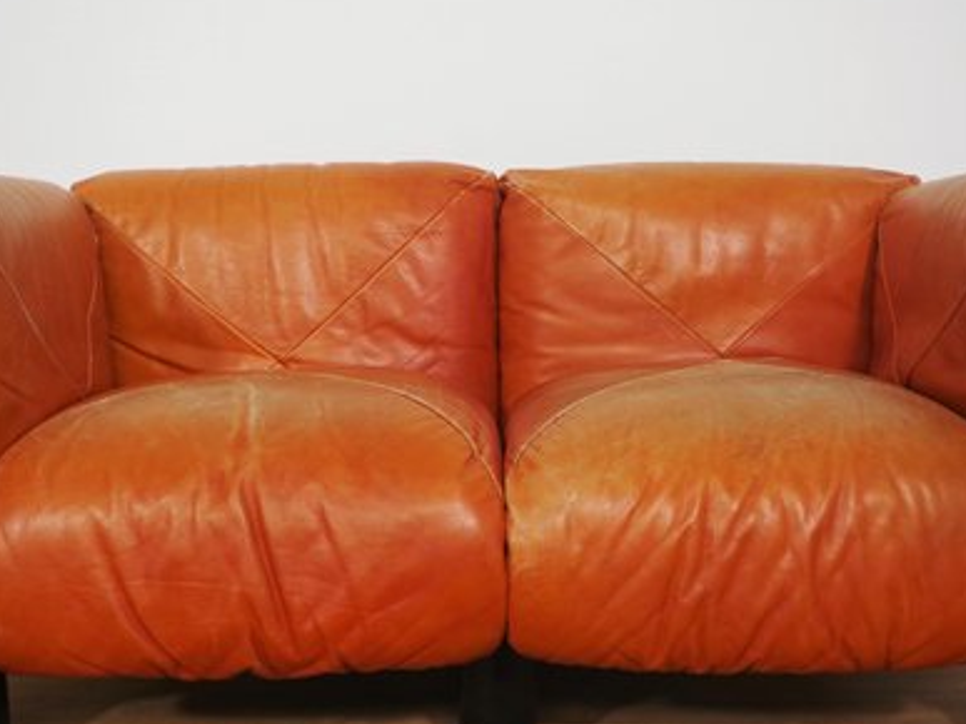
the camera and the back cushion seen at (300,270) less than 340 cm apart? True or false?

true

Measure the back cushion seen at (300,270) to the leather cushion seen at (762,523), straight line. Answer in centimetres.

About 94 cm, straight-line.

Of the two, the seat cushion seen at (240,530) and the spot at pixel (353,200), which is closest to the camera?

Going with the seat cushion seen at (240,530).

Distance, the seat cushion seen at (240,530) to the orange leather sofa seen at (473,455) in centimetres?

The distance is about 29 cm.

